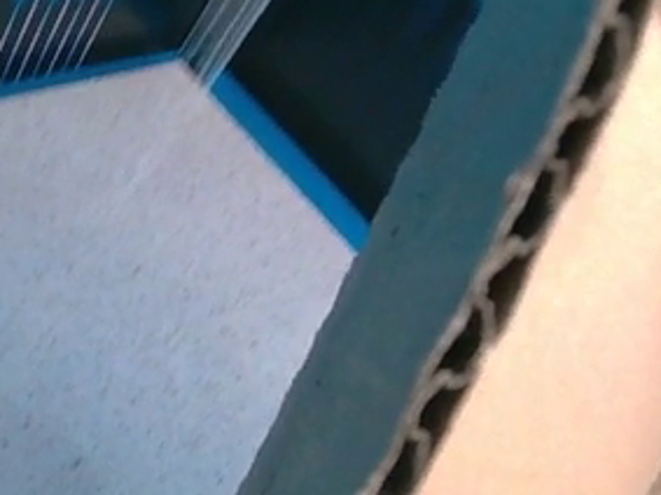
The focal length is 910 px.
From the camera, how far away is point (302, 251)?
82.0 cm

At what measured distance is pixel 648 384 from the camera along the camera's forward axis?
11.75 inches

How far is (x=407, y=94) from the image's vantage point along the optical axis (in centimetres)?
87.2

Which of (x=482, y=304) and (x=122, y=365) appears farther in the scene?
(x=122, y=365)

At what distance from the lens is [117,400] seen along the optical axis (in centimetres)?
58.7

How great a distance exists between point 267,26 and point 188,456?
1.598 feet

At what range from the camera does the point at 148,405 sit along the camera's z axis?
1.969 ft

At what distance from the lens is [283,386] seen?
0.692 metres

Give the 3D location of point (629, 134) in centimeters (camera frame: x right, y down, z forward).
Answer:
(6.6, -2.5, 22.0)

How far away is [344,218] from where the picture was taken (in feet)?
2.983

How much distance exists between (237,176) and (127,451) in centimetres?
33.7

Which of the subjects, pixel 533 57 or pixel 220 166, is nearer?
pixel 533 57

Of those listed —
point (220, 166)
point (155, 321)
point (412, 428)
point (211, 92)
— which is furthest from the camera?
point (211, 92)

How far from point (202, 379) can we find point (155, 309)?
0.063 metres

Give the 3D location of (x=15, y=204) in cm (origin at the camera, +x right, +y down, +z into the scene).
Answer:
(-23.1, -3.2, 64.4)

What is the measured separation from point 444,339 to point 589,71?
0.019 metres

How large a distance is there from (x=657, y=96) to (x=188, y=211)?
0.576 meters

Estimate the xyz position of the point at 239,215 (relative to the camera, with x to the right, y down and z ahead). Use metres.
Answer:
(-0.081, -0.027, 0.799)

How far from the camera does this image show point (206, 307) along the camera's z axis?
696 millimetres

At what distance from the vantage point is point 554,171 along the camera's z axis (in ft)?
0.191

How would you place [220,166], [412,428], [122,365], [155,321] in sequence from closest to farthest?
[412,428] → [122,365] → [155,321] → [220,166]

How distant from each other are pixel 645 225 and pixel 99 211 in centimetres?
51.6

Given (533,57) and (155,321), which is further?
(155,321)
